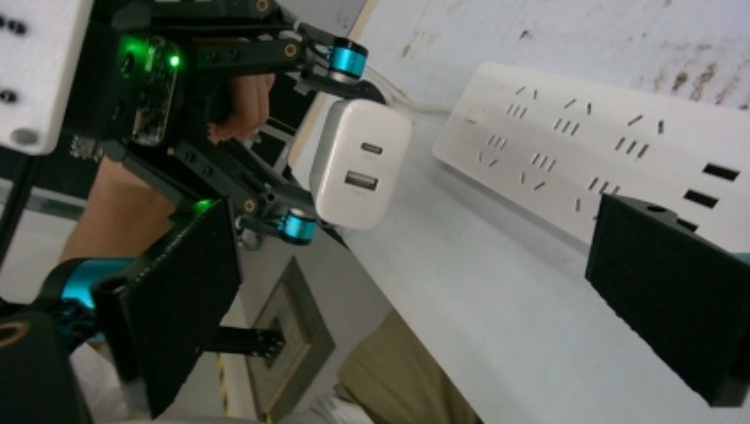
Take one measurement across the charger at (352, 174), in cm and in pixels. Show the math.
Actual size: about 4.8 cm
Endpoints: (336, 224), (377, 103)
Size in the image = sqrt((377 - 336)^2 + (224 - 103)^2) = 128 px
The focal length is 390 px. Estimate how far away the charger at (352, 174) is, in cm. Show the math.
Distance = focal length * actual size / size in the image = 390 * 4.8 / 128 = 14.6 cm
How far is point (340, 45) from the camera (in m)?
0.17
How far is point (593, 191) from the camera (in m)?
0.21
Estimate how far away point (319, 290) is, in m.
1.67
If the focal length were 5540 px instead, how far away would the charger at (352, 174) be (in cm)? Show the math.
Distance = focal length * actual size / size in the image = 5540 * 4.8 / 128 = 207.8 cm
